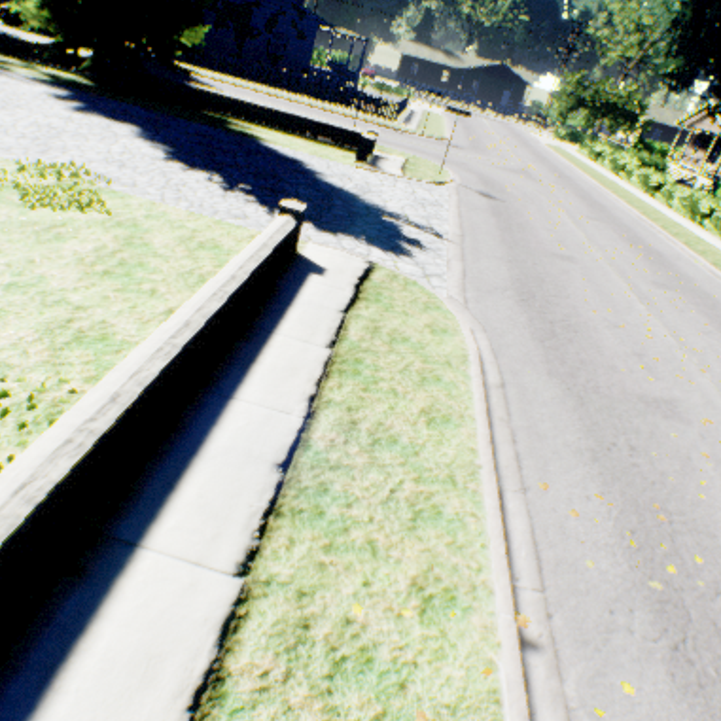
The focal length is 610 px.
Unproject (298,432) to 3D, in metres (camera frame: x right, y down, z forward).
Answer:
(-0.66, 0.72, 6.34)

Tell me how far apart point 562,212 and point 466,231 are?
8.70m

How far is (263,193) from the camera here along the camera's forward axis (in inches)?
578

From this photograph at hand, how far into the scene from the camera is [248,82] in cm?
3730

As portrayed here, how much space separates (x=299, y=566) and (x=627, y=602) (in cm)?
300

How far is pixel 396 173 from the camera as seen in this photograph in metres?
21.3

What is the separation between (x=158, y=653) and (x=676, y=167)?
196 feet

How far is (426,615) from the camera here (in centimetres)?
475

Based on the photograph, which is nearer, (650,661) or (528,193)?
(650,661)

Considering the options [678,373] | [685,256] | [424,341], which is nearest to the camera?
[424,341]

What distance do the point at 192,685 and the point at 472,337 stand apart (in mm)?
6983

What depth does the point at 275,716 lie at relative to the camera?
3790 millimetres

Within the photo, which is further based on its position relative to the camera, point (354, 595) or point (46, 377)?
point (46, 377)

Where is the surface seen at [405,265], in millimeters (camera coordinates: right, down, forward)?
(919, -1981, 12351)

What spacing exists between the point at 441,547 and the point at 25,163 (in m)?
11.6

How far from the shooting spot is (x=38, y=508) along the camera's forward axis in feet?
12.6

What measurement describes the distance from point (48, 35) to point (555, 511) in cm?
4031

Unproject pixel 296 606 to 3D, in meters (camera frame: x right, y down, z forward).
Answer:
(-0.47, 1.76, 4.50)

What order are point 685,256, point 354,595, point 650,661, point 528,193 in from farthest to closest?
point 528,193 → point 685,256 → point 650,661 → point 354,595

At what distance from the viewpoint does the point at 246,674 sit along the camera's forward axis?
3.96 metres

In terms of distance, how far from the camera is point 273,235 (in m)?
9.37

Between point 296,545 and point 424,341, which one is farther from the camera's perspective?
point 424,341

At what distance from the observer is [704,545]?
6678mm
